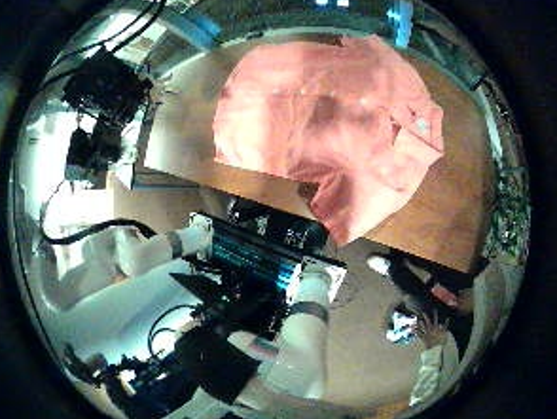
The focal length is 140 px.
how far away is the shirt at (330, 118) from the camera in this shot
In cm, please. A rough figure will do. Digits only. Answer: 29
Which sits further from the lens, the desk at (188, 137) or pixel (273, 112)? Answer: desk at (188, 137)
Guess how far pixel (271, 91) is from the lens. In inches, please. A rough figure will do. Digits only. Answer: 13
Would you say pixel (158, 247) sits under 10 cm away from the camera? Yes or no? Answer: No.
